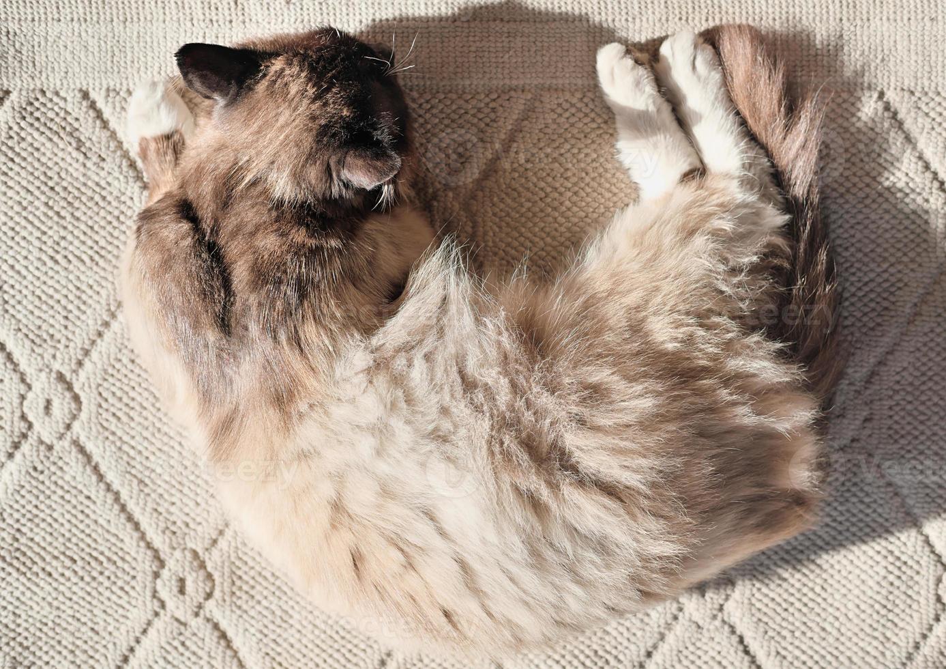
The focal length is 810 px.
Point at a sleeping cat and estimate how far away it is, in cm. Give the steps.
Pixel: (485, 373)
Edges: (122, 276), (820, 401)
Size in the image = √((820 - 122)² + (401 - 276)²) = 709 px
Physical size ≈ 36.0 cm
Depth = focal length · physical size / size in the image = 810 · 36.0 / 709 = 41.1 cm
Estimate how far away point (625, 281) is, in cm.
42.5
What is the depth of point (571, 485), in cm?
39.7
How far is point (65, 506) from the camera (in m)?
0.504
